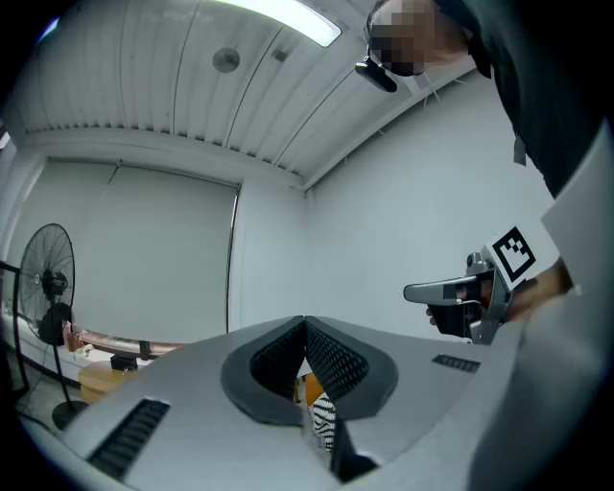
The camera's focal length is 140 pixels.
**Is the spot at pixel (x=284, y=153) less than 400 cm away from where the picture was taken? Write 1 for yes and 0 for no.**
1

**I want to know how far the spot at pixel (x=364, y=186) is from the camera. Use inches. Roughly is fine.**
about 60 in

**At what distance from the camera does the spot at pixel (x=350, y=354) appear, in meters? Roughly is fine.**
about 0.06 m

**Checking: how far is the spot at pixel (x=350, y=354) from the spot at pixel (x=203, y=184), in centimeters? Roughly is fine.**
about 215 cm

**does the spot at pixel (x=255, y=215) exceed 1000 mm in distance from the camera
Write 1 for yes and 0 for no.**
1

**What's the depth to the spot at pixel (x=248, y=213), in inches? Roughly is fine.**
about 65 in

